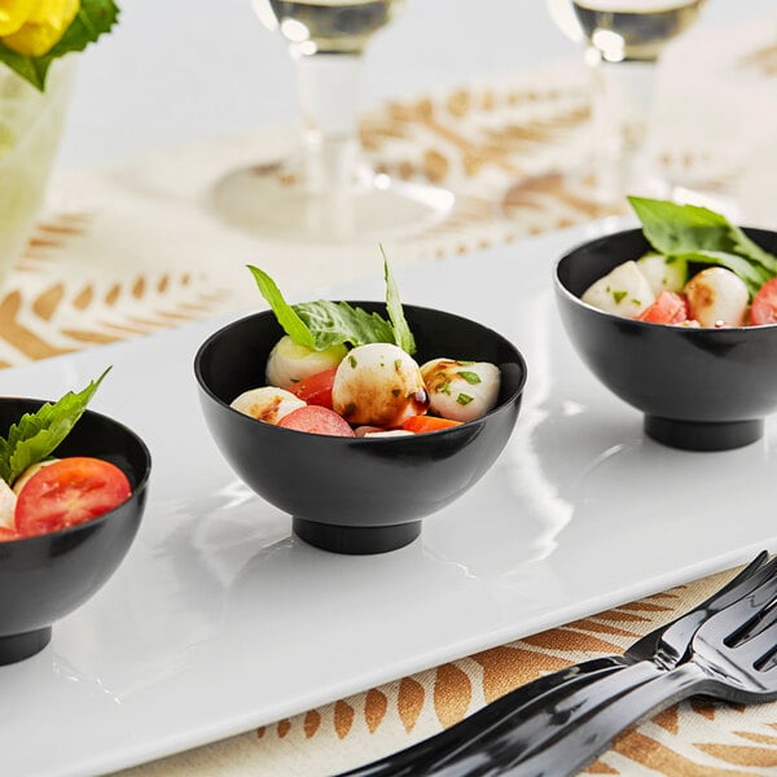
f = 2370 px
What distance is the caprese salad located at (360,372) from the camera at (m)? around 0.500m
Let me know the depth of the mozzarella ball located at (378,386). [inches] around 19.6in
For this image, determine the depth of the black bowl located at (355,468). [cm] around 48.6cm
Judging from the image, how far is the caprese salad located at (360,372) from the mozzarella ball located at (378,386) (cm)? around 0.5cm
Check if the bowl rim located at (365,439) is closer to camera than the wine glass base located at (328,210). yes
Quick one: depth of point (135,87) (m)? around 1.089m
